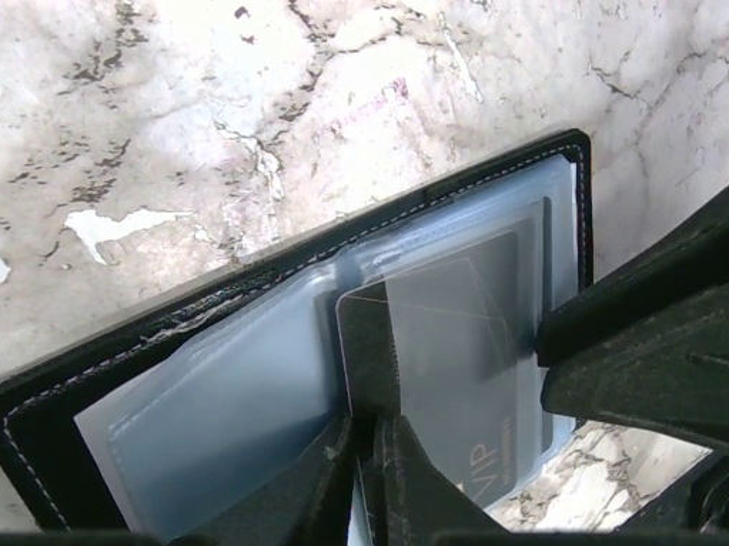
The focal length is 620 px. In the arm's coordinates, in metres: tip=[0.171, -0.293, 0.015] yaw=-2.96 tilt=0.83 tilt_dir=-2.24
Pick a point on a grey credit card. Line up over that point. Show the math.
Grey credit card: pixel (428, 321)
Where the gripper would land: (363, 425)
Gap right in the image ≈ 0.021 m
Gap up in the image ≈ 0.022 m
Image right, in the arm's axes = (cos(yaw), sin(yaw)) = (cos(-2.96), sin(-2.96)) = (-0.984, -0.181)
Image up, in the arm's axes = (-sin(yaw), cos(yaw)) = (0.181, -0.984)
Move = gap right × image right + gap up × image up = 0.021 × (-0.984, -0.181) + 0.022 × (0.181, -0.984) = (-0.017, -0.025) m
Target = tip + move = (0.171, -0.293) + (-0.017, -0.025) = (0.154, -0.318) m
Length of the move = √((-0.017)² + (-0.025)²) = 0.030 m
Lined up before moving (within 0.02 m)? 0.030 ≥ 0.02, so no
